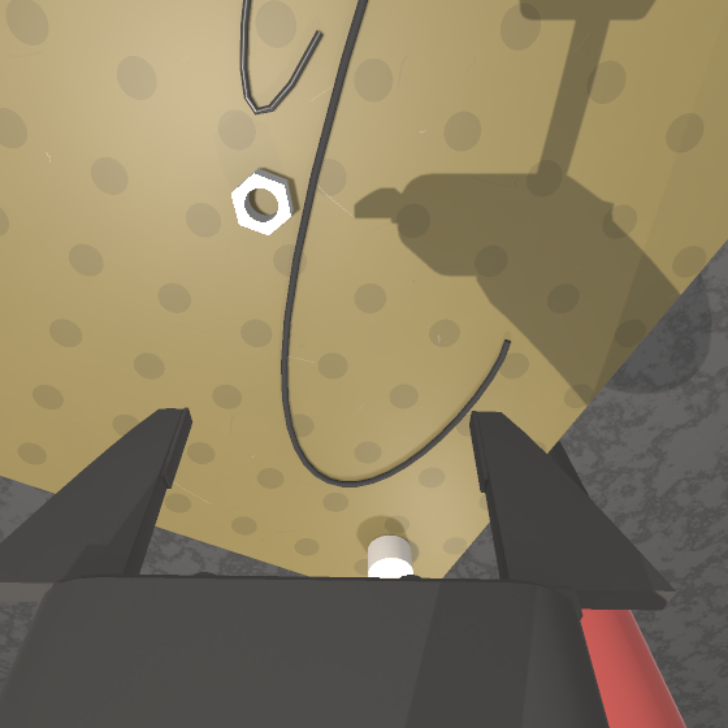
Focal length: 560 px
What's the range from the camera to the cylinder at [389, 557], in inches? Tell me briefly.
The cylinder at [389, 557] has a depth from the camera of 19 inches.
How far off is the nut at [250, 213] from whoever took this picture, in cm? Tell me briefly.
Measured from the camera, the nut at [250, 213] is 34 centimeters away.
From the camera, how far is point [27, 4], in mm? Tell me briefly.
Along the camera's viewing axis, point [27, 4] is 295 millimeters out.
